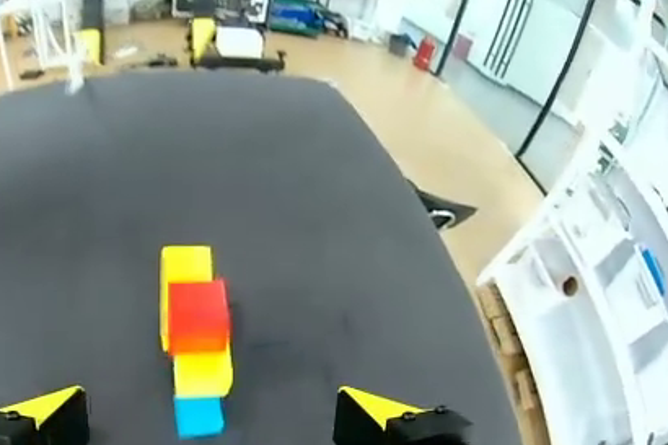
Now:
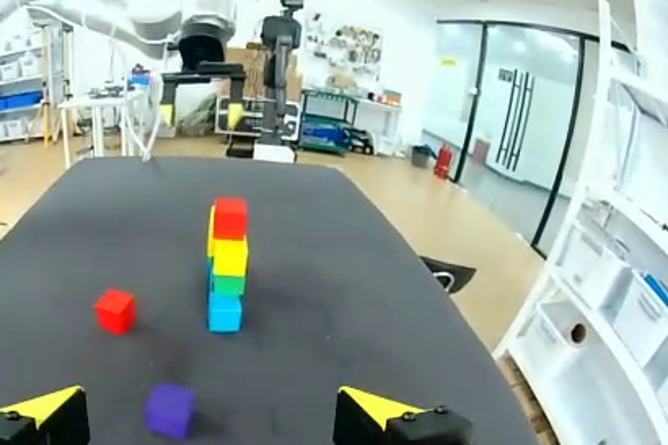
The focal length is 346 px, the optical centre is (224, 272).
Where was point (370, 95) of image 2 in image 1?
out of view
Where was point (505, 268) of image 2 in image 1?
[486, 174]
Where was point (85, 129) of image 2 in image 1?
[29, 28]
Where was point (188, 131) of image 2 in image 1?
[143, 15]
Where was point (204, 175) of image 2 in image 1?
[153, 103]
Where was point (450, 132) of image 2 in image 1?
[433, 25]
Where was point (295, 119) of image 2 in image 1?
[263, 1]
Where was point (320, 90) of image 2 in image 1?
out of view
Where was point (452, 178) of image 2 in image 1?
[432, 71]
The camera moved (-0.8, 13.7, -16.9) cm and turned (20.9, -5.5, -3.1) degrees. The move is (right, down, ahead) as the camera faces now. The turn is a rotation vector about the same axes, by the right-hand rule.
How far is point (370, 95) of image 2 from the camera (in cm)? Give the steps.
In image 1: out of view, so can't triangulate
Depth ≈ 397.1 cm
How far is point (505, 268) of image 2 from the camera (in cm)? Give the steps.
In image 1: (486, 174)
Lens distortion: too large to triangulate
Depth ≈ 209.1 cm
